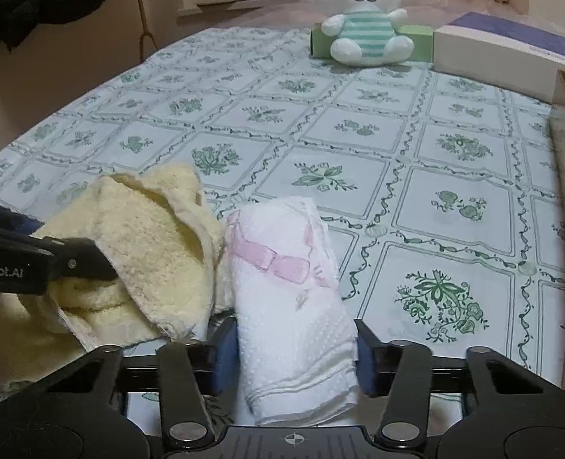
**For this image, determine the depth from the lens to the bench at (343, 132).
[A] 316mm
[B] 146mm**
A

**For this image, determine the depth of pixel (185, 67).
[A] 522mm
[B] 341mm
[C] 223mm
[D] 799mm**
A

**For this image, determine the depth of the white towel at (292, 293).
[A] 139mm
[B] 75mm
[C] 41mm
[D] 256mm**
A

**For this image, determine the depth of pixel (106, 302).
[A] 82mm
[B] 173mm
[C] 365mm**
B

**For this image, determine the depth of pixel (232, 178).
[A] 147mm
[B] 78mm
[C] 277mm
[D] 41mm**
C

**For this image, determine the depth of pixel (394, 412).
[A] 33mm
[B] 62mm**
B

